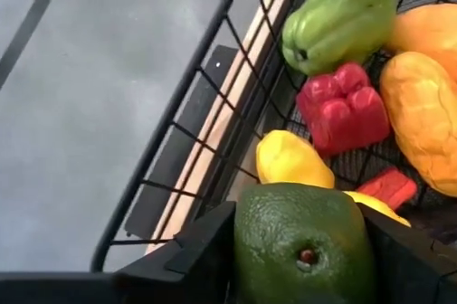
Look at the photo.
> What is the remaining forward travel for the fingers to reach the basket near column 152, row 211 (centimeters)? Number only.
12.3
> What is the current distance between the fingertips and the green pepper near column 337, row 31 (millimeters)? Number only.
128
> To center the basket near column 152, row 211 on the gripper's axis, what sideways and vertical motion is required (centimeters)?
11.2 left, then 6.6 down
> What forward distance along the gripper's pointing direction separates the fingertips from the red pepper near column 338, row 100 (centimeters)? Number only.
8.9
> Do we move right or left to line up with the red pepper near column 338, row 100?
right
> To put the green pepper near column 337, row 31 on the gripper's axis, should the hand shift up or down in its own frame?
up
